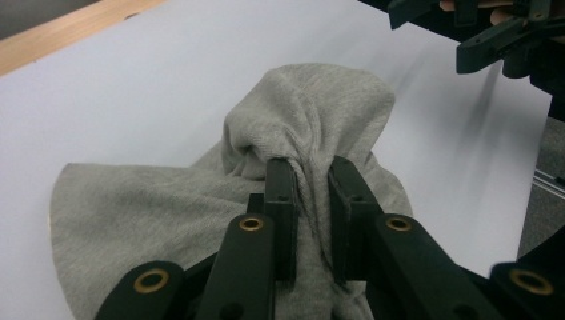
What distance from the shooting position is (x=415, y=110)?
1.080ft

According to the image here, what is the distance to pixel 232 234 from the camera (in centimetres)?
6.5

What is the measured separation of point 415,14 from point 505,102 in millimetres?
188

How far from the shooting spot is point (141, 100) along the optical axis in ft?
0.982

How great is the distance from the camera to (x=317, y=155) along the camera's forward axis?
0.103 metres

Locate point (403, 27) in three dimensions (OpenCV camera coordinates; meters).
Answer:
(0.184, -0.200, 0.432)

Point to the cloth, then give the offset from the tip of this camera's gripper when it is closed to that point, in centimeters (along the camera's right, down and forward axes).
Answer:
(313, 112), offset (0.3, -2.7, 1.0)

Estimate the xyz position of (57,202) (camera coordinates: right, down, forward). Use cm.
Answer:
(-16.4, 3.1, 21.0)

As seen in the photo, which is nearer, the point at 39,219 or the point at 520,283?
the point at 520,283

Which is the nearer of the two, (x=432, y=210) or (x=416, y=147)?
(x=432, y=210)

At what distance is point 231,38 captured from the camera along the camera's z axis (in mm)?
376

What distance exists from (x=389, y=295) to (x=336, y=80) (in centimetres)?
10.5

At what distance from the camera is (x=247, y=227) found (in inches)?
2.69

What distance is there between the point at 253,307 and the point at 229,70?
325 mm

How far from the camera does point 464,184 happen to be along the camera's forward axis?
275 millimetres

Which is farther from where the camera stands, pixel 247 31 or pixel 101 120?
pixel 247 31

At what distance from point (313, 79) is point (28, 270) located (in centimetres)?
23.0

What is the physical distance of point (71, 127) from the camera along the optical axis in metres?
0.272
